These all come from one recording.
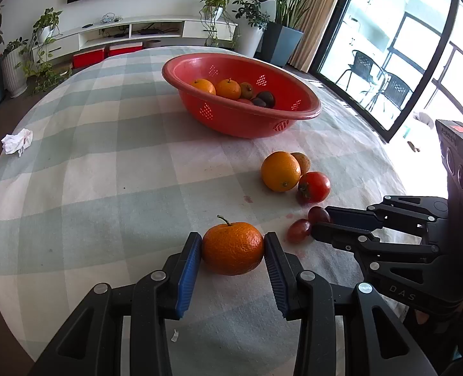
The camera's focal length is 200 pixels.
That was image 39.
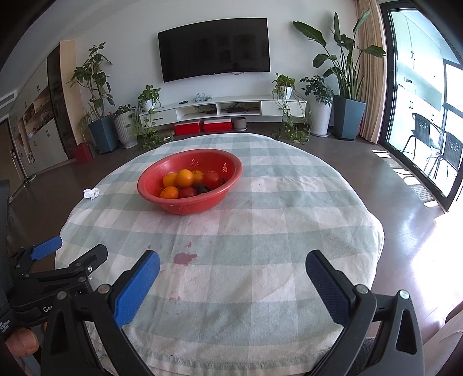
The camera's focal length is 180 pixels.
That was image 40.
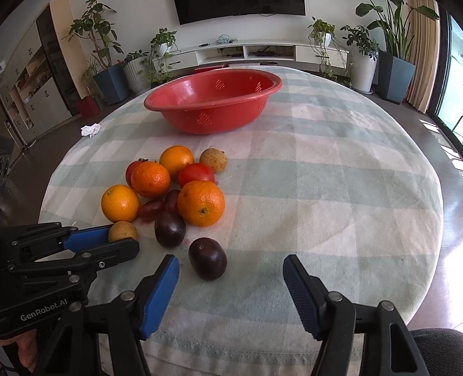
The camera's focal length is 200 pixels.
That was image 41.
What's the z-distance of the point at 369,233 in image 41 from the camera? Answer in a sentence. I'd estimate 135 mm.
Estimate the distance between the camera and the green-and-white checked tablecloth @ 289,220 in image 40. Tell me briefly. Estimated at 279 mm.
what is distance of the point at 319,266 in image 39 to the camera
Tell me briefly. Depth: 147 mm.
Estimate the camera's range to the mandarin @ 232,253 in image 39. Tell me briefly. Depth: 105 mm.
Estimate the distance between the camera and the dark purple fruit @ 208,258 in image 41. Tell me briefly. About 118 mm from the camera.
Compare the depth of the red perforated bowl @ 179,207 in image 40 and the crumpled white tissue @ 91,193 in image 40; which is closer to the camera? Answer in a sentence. The red perforated bowl is closest.
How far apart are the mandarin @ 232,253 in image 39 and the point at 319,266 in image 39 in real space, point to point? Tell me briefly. About 90 mm apart.
